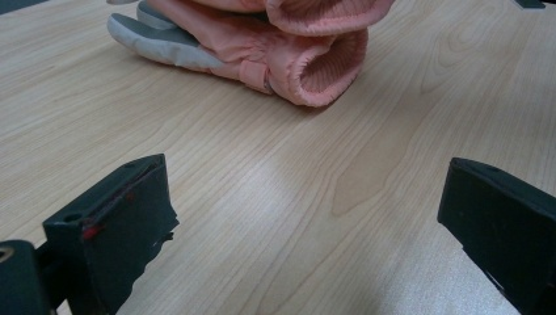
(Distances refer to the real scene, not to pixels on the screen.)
Euclidean distance pixel 513,234 to pixel 239,223: 10.8 cm
Euclidean distance pixel 241,247 to pixel 327,134: 9.0 cm
Euclidean distance pixel 521,229 to pixel 133,146: 19.2 cm
pixel 239,223 depth value: 14.3 cm
closer to camera (pixel 239,72 vs pixel 133,146): pixel 133,146
camera range to pixel 241,247: 13.4 cm
